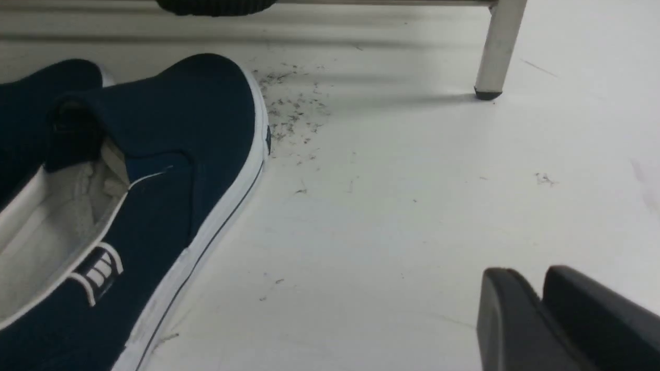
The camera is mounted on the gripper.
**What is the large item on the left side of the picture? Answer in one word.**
Shoe

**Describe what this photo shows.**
Dark blue slip-on shoes with white edging sit at the left on a pale surface scattered with small dark specks. A light-coloured rack or shelf with a leg stands along the top. Dark gripper fingers poke in at the bottom right corner.

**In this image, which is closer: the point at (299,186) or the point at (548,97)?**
the point at (299,186)

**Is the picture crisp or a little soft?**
It is a little soft and hazy, with muted colours.

